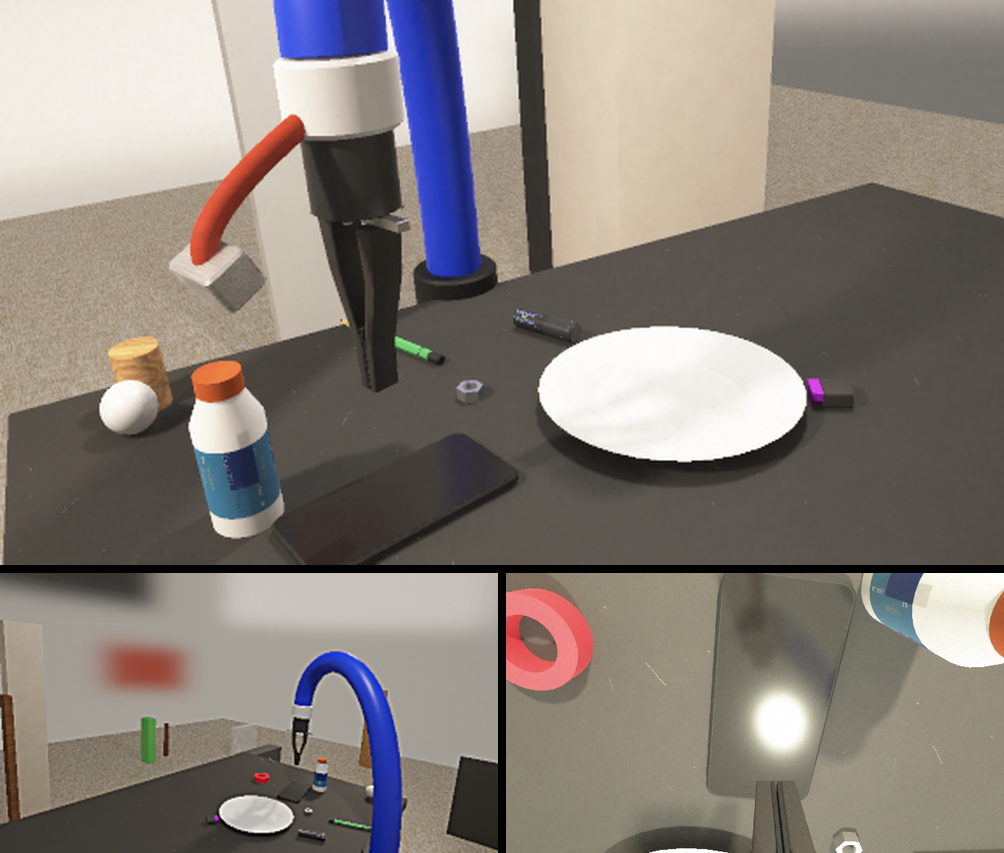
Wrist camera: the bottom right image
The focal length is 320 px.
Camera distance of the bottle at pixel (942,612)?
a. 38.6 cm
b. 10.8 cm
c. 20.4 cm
b. 10.8 cm
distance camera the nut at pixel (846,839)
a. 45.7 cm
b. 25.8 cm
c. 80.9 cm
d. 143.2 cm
b. 25.8 cm
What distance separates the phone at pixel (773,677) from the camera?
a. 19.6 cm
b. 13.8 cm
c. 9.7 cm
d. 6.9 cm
a. 19.6 cm
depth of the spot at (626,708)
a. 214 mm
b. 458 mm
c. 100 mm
a. 214 mm
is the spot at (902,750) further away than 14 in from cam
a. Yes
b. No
b. No
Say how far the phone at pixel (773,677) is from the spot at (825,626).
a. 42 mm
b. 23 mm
a. 42 mm
